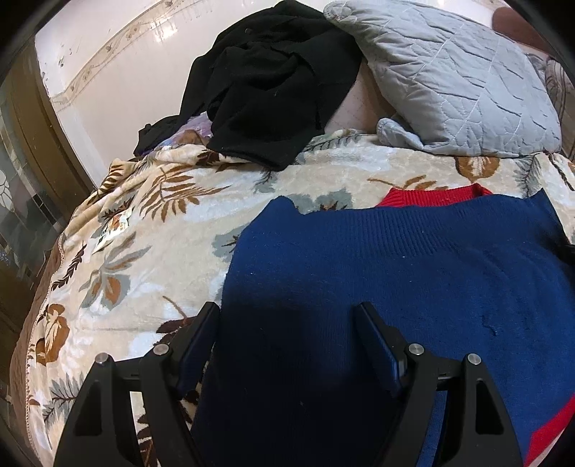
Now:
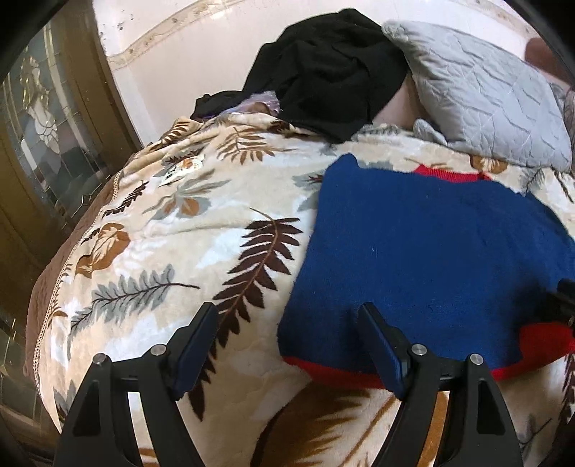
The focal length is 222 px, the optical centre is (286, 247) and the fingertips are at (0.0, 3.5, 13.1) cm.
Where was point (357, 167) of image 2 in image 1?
[295, 215]
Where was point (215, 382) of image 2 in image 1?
out of view
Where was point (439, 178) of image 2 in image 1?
[420, 206]
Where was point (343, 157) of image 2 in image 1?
[269, 206]
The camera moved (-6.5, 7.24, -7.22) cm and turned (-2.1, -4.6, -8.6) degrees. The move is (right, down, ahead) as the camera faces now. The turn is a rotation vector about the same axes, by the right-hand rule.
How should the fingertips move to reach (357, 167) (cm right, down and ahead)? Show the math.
In image 1: (295, 215)
Lens distortion: too large to triangulate
Depth by eye ≈ 25.5 cm
Right of the camera ≈ 8.9 cm
Down from the camera ≈ -10.0 cm
Offset = (right, down, depth) - fingertips = (8.9, -10.0, 25.5) - (0.0, 3.5, 13.1) = (8.9, -13.5, 12.4) cm
Between the fingers? no
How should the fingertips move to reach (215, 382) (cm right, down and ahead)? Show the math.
In image 1: out of view, so can't triangulate
Depth by eye ≈ 13.9 cm
Right of the camera ≈ -5.4 cm
Down from the camera ≈ 10.2 cm
Offset = (right, down, depth) - fingertips = (-5.4, 10.2, 13.9) - (0.0, 3.5, 13.1) = (-5.4, 6.7, 0.8) cm
Between the fingers? no
